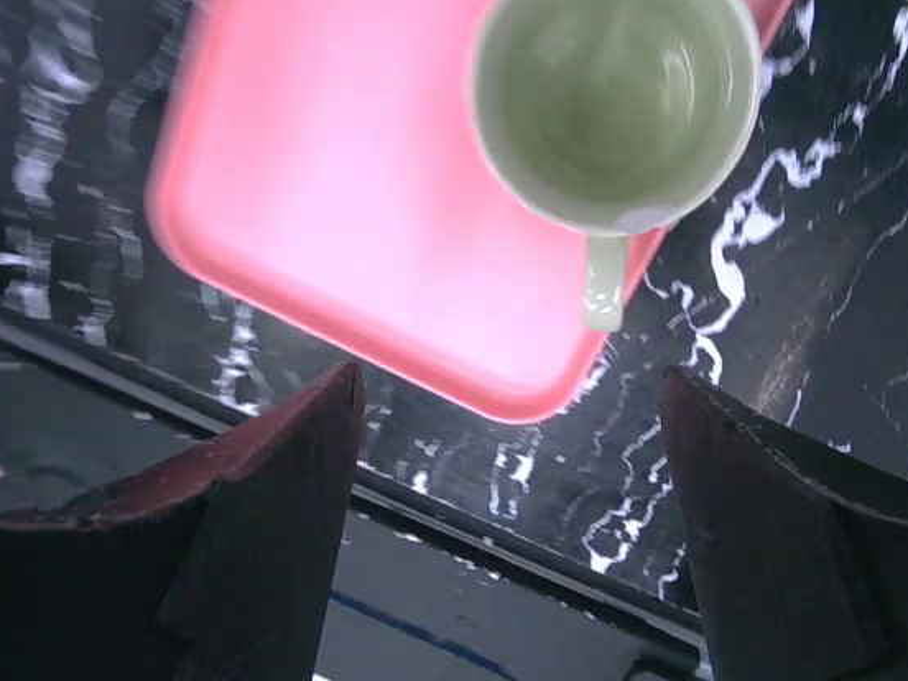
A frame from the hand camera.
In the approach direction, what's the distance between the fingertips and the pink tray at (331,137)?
16.3cm more.
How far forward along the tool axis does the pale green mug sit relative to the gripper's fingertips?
15.3cm along the approach axis.
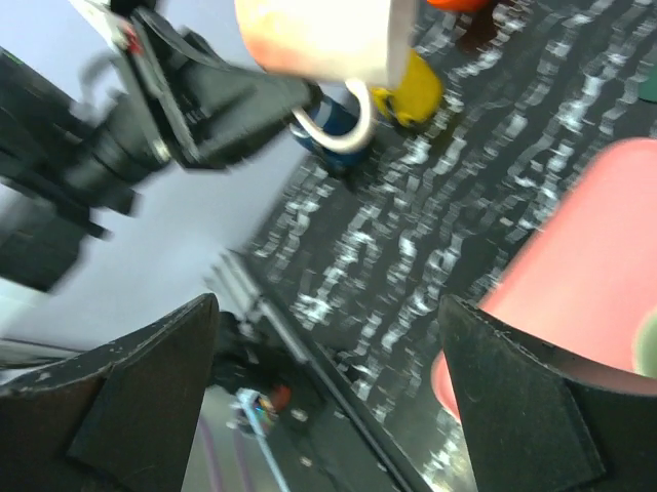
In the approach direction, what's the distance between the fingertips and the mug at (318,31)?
15.3cm more.
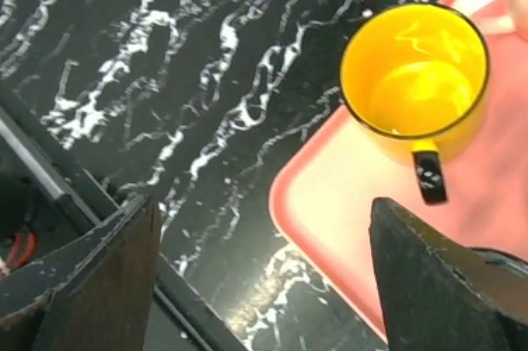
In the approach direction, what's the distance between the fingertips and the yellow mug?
20.6cm more.
